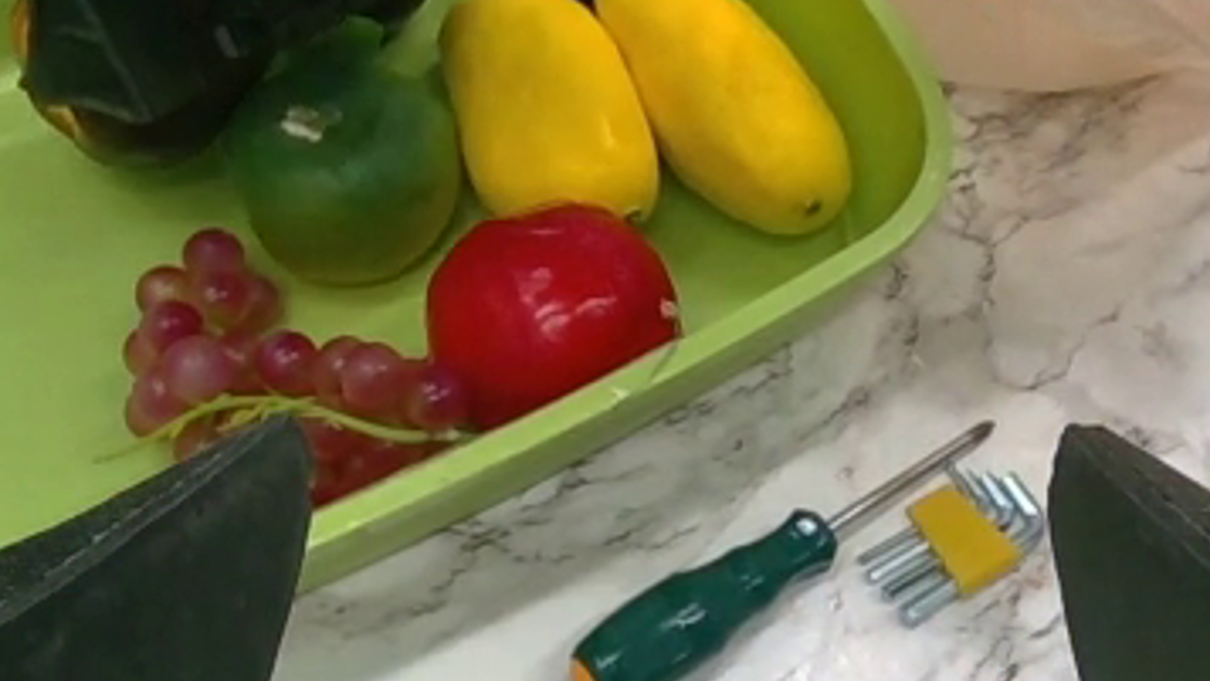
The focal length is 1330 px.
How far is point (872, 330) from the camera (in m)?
0.46
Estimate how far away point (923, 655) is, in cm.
40.0
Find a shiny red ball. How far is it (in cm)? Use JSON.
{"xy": [543, 299], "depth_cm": 37.2}
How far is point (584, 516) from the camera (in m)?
0.41
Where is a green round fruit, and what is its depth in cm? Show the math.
Position in the image: (347, 164)
Opposite edges: (258, 243), (432, 92)
Size in the image = √((432 - 258)² + (243 - 92)²) = 230 px
Physical size ≈ 7.3 cm
Distance = focal length × physical size / size in the image = 1330 × 7.3 / 230 = 42.2 cm
